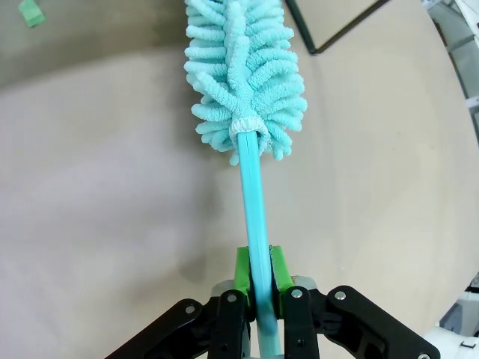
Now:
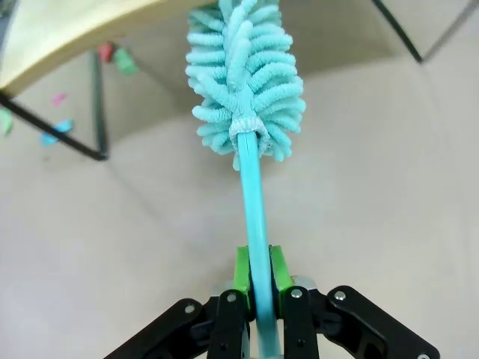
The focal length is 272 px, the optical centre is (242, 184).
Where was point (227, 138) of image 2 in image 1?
moved
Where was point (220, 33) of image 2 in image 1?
moved
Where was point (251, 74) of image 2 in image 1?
moved
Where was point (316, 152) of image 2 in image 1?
[139, 151]
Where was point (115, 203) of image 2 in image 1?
out of view
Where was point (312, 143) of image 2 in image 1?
[135, 139]
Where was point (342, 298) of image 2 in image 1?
on the gripper
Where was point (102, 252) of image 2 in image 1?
out of view
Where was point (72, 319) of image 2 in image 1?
out of view
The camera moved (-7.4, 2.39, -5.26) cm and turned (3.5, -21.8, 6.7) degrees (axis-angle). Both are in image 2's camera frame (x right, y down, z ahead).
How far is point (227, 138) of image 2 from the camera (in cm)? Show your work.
In image 1: it moved, so can't triangulate
Depth by eye ≈ 14.1 cm
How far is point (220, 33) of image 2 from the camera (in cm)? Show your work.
In image 1: it moved, so can't triangulate
Depth by eye ≈ 13.2 cm
